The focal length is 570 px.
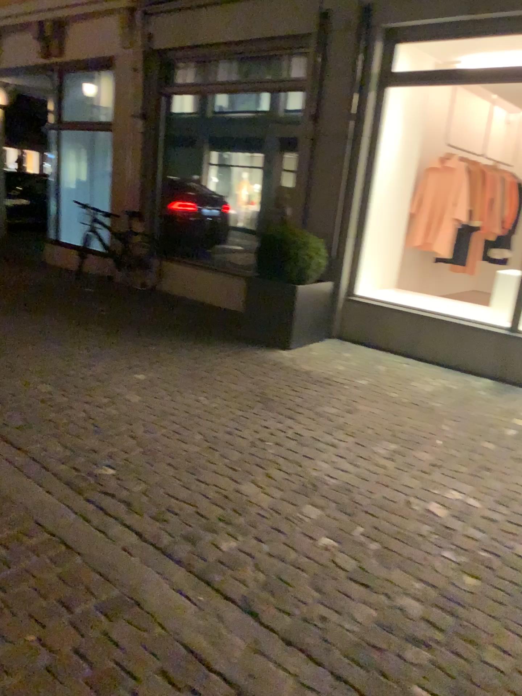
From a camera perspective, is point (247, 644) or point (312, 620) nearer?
point (247, 644)

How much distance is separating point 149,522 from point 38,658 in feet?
2.60

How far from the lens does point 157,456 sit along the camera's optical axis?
299cm

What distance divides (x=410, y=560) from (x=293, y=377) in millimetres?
2181

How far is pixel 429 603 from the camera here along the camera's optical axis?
206 centimetres

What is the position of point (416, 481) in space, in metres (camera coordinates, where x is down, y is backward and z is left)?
(0.72, -2.93, -0.80)

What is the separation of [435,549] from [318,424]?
1283mm

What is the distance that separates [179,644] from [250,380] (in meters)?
2.54

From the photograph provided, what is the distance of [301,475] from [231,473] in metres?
0.36

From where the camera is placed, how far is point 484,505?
9.00 ft

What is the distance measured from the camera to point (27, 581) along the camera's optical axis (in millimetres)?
1981

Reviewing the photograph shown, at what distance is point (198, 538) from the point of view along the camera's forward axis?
235 centimetres

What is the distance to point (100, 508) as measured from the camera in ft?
8.20

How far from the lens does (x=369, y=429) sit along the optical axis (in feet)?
11.6

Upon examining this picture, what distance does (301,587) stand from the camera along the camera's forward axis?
6.88 feet

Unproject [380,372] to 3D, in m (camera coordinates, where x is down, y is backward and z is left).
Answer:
(0.26, -4.70, -0.99)

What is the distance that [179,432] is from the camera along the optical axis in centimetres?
330

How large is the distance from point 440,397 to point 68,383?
2.65 meters

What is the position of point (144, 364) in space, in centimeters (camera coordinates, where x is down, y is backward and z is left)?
(18, -437, 88)
